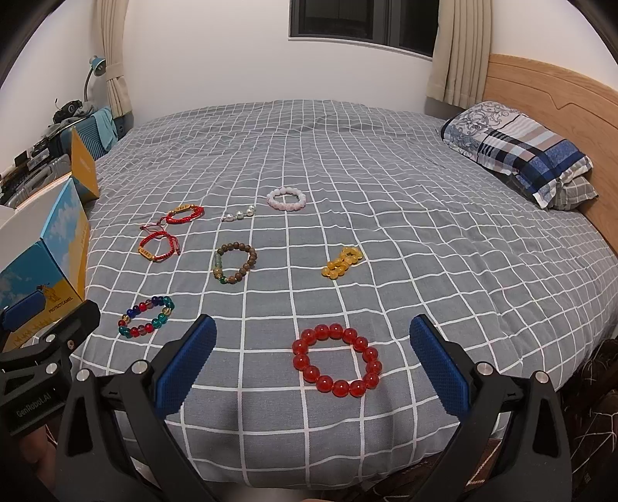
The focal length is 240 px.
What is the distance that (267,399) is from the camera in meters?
0.157

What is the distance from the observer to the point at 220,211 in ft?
1.183

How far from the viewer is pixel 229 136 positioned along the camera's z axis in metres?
0.775

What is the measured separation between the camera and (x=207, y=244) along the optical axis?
30.0 centimetres

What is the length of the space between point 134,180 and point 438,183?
0.785 m

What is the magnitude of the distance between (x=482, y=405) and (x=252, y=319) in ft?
0.674

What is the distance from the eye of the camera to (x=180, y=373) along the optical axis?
0.068 m

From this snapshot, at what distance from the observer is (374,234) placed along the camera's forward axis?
0.334 metres

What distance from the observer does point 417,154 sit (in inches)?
27.64

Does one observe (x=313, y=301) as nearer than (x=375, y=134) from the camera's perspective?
Yes

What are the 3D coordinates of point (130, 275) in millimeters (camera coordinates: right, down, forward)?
(-251, 32, 250)

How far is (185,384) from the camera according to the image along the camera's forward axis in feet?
0.226

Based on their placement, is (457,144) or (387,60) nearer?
(457,144)

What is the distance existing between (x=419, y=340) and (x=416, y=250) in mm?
231

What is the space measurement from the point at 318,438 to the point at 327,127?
97.2cm

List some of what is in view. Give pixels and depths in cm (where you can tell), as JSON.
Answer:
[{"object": "bed", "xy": [443, 239], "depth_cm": 33.5}, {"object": "red bead bracelet", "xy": [337, 363]}]

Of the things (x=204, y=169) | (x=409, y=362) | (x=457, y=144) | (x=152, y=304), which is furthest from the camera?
(x=457, y=144)

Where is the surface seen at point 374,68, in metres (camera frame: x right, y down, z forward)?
(0.310, -0.966, 0.954)
